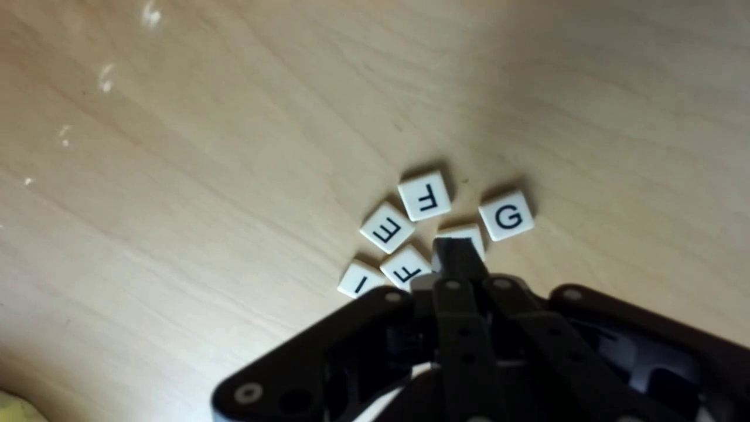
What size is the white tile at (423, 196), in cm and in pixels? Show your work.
True size ≈ 1.9 cm
Edge pixels: (403, 204), (446, 189)
Apparent size = √((446 - 403)² + (204 - 189)²) = 46 px
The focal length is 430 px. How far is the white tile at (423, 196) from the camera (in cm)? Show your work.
Distance = focal length × true size / apparent size = 430 × 1.9 / 46 = 17.8 cm
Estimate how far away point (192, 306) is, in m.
0.225
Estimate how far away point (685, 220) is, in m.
0.180
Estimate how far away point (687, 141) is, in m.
0.166
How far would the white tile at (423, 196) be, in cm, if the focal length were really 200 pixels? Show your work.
Distance = focal length × true size / apparent size = 200 × 1.9 / 46 = 8.3 cm
